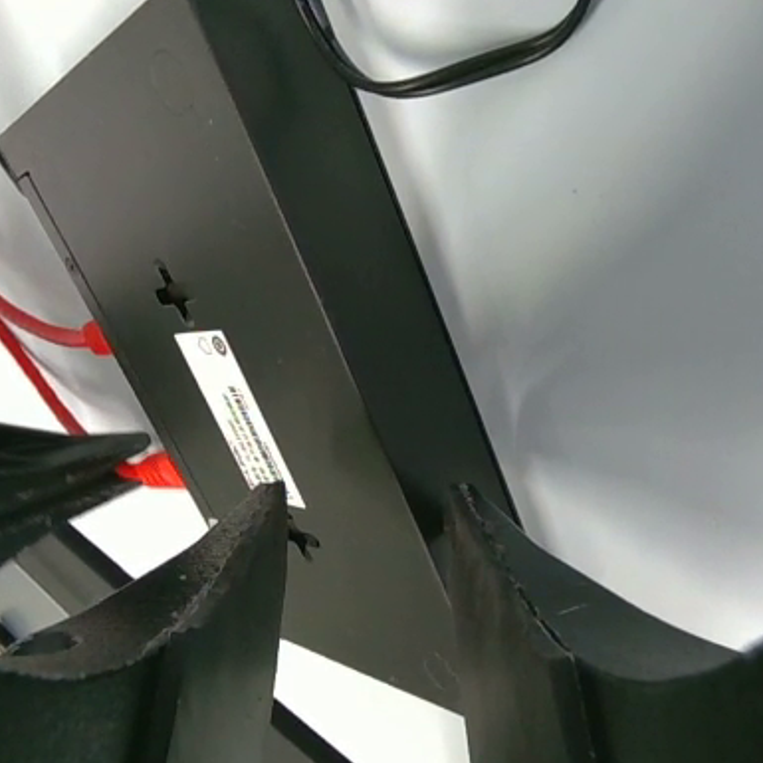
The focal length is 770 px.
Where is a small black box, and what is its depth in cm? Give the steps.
Position in the image: (201, 169)
Opposite edges: (123, 24), (446, 609)
Apparent size = sqrt((446 - 123)^2 + (609 - 24)^2) = 668 px
Physical size ≈ 13.3 cm
Distance = focal length * physical size / apparent size = 770 * 13.3 / 668 = 15.3 cm
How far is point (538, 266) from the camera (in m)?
0.149
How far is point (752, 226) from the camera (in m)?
0.119
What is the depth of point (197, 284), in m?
0.172
